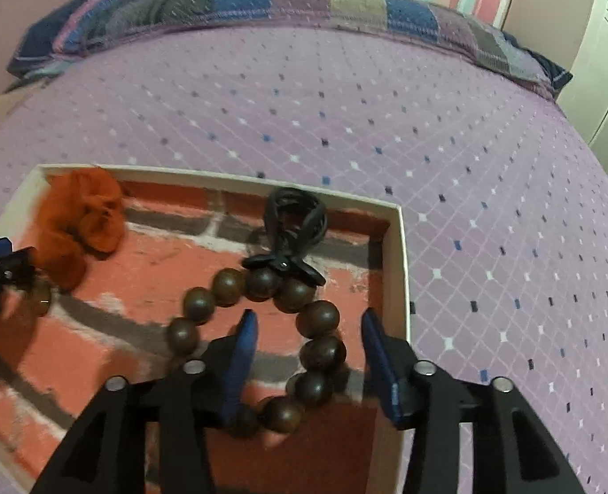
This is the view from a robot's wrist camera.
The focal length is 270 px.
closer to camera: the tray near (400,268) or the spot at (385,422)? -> the spot at (385,422)
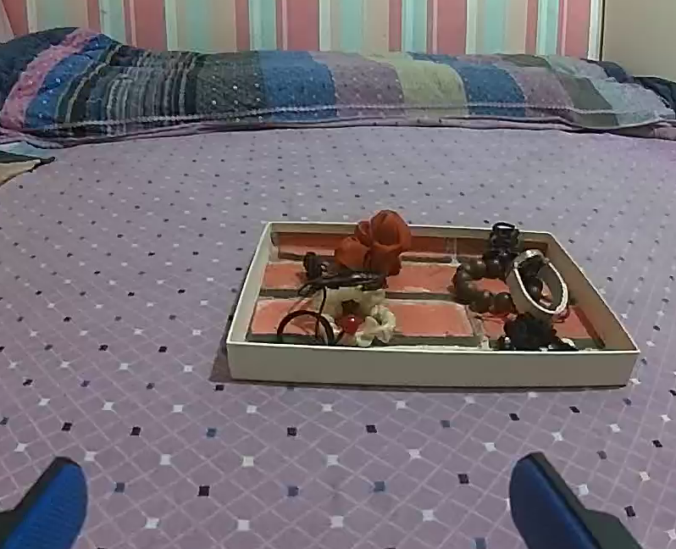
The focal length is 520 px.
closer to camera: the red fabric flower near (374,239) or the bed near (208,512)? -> the bed
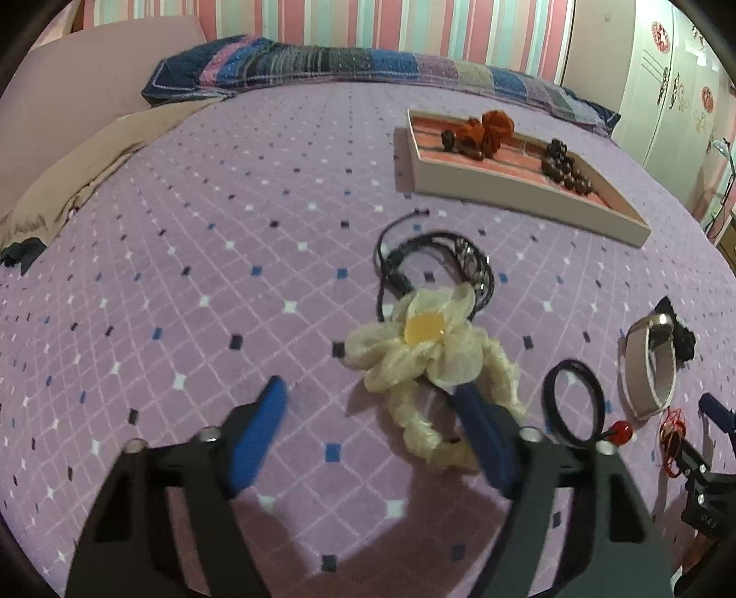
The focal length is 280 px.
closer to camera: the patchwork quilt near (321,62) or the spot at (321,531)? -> the spot at (321,531)
